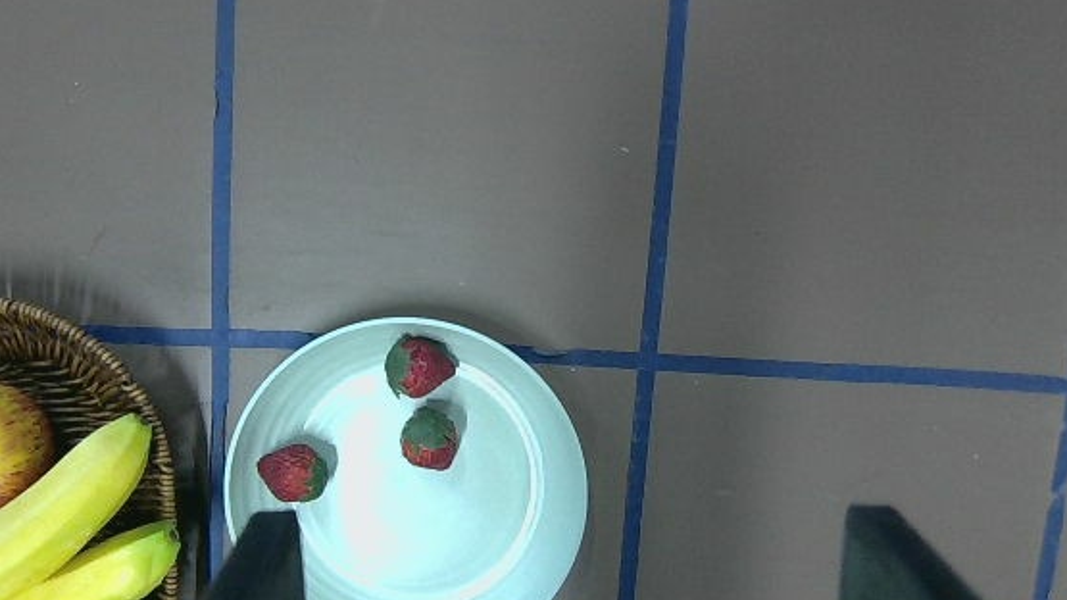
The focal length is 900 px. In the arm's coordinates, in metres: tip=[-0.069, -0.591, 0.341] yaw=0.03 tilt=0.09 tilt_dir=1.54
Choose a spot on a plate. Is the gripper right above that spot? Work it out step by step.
Plate: pixel (427, 564)
Going straight down, the gripper lands at: (538, 306)
Gap right in the image ≈ -0.064 m
Gap up in the image ≈ -0.146 m
Image right, in the arm's axes = (cos(yaw), sin(yaw)) = (cos(0.03), sin(0.03)) = (1.000, 0.030)
Image up, in the arm's axes = (-sin(yaw), cos(yaw)) = (-0.030, 1.000)
Move = gap right × image right + gap up × image up = -0.064 × (1.000, 0.030) + (-0.146) × (-0.030, 1.000) = (-0.060, -0.148) m
Target = tip + move = (-0.069, -0.591) + (-0.060, -0.148) = (-0.129, -0.739) m
Length of the move = √((-0.060)² + (-0.148)²) = 0.160 m
Lined up (within 0.02 m)? 0.160 ≥ 0.02, so no
